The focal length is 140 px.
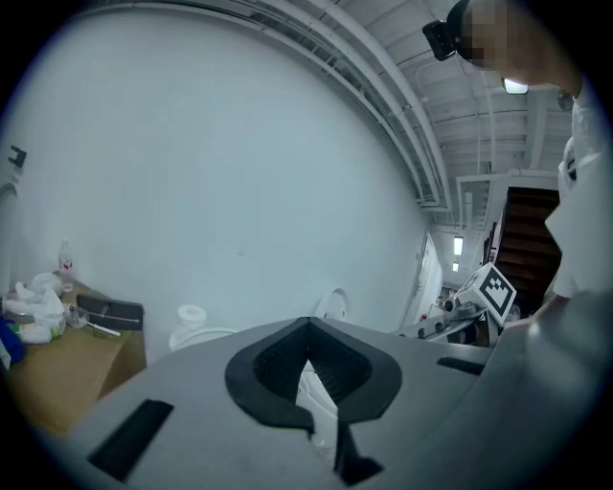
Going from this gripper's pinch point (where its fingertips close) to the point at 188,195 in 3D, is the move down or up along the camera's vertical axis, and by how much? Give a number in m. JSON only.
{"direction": "up", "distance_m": 0.276}

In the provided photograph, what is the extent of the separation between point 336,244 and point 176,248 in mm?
928

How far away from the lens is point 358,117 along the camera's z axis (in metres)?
1.04

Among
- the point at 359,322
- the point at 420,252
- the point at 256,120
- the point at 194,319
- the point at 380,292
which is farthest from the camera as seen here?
the point at 420,252

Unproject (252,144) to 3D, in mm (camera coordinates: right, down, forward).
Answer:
(-279, -532, 637)

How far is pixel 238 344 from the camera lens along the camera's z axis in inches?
2.63

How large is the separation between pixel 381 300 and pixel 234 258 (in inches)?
62.80

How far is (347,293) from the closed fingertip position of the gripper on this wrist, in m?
1.12

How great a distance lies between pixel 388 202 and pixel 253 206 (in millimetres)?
1355

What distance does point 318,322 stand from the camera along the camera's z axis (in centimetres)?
9.7

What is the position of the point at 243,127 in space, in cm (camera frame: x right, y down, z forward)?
(-32.6, -62.1, 59.9)

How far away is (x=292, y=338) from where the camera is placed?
3.35 inches

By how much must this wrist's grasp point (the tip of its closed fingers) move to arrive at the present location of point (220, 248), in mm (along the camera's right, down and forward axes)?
(-406, -42, 509)

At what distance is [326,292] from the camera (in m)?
0.99

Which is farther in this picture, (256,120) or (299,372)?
(256,120)

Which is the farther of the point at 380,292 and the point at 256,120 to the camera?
the point at 380,292

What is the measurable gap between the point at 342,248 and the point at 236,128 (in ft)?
3.27

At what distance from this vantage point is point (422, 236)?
2216 mm

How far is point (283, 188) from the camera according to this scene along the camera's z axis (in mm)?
761

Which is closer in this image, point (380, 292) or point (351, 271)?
point (351, 271)

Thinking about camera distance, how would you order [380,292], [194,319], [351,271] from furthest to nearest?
[380,292], [351,271], [194,319]

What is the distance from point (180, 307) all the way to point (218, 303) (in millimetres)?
253

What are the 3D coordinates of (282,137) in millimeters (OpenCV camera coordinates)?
(-138, -629, 715)

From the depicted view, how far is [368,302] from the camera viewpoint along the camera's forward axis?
1.34 m

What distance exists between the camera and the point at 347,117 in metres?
0.96

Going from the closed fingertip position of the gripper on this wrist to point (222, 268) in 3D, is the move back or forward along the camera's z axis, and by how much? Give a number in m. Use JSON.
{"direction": "forward", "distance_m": 0.519}

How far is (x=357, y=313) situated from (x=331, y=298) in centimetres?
51.1
